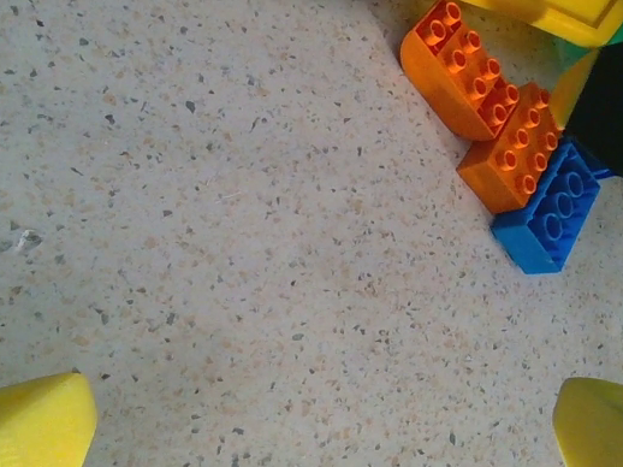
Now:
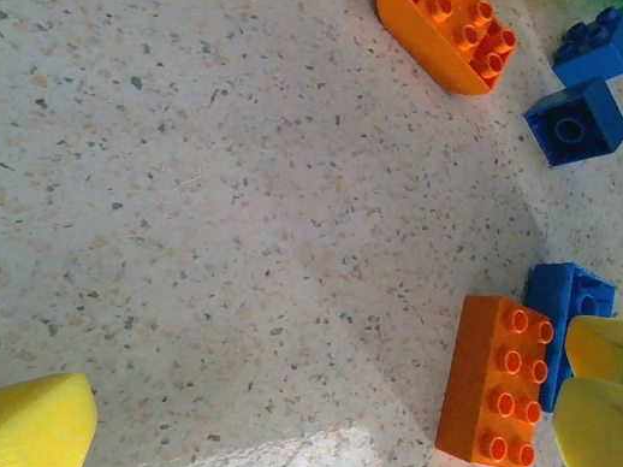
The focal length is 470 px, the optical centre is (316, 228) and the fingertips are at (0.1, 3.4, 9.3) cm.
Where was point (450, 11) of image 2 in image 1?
[463, 65]
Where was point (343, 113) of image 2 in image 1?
[364, 146]
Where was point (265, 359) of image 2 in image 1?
[286, 361]
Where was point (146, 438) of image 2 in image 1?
[178, 426]
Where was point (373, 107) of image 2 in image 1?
[390, 142]
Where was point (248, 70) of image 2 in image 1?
[285, 102]
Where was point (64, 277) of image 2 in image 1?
[118, 272]
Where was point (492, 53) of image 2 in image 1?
[498, 104]
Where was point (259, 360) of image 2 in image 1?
[281, 362]
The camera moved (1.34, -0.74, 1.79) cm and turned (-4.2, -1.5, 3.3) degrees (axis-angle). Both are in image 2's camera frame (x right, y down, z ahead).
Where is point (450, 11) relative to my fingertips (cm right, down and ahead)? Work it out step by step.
Same point in image 1: (463, 65)
Lens distortion: small
Corrected for the turn = (463, 65) rotated by (4.2, 1.5, -3.3) degrees = (470, 15)
Shift in x = 470 - 450 = 20 px
Pixels from centre = 470 - 316 = 154 px
Depth = (focal length × move right - pixels from centre × move ahead) / shift = (470 × 1.34 - 154 × 1.79) / 20 = (629.8 - 275.66) / 20 = 354.14 / 20 = 17.7 cm
Right of the camera = (x - centre x) × depth / focal length = (450 - 316) × 17.7 / 470 = 5.0 cm
Down from the camera = (y - centre y) × depth / focal length = (11 - 228) × 17.7 / 470 = -8.2 cm
From the fingertips = (right, down, depth) - fingertips = (5.0, -8.2, 17.7) - (0.1, 3.4, 9.3) = (4.9, -11.6, 8.4) cm
If I closed now, would that point be between the fingertips? no
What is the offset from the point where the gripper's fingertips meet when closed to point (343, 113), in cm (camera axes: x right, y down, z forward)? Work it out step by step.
Same point in image 1: (364, 146)
Lens distortion: small
Corrected for the turn = (364, 146) rotated by (4.2, 1.5, -3.3) degrees = (371, 107)
Shift in x = 371 - 343 = 28 px
Pixels from centre = 371 - 316 = 55 px
Depth = (focal length × move right - pixels from centre × move ahead) / shift = (470 × 1.34 - 55 × 1.79) / 28 = (629.8 - 98.45) / 28 = 531.35 / 28 = 19.0 cm
Right of the camera = (x - centre x) × depth / focal length = (343 - 316) × 19.0 / 470 = 1.1 cm
Down from the camera = (y - centre y) × depth / focal length = (113 - 228) × 19.0 / 470 = -4.6 cm
From the fingertips = (right, down, depth) - fingertips = (1.1, -4.6, 19.0) - (0.1, 3.4, 9.3) = (1.0, -8.0, 9.7) cm
If I closed now, would that point be between the fingertips? no
